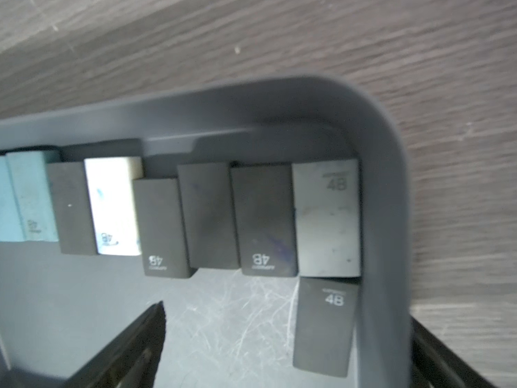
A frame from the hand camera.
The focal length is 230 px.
If a strip of tape covers one side edge of the picture far enough to hide the dark eraser seen at (261, 184) but not the teal eraser seen at (27, 164), which edge is it on: right or left?
=> Right.
Suppose someone mistakenly exchanged the positions of the dark eraser seen at (261, 184) and the white eraser seen at (109, 172). Would the white eraser seen at (109, 172) end up on the right or left of the dark eraser seen at (261, 184) from this camera's view?
=> Right.
If a person described the white eraser seen at (109, 172) as being to the left of the teal eraser seen at (27, 164) here, did they get it right?
=> No.
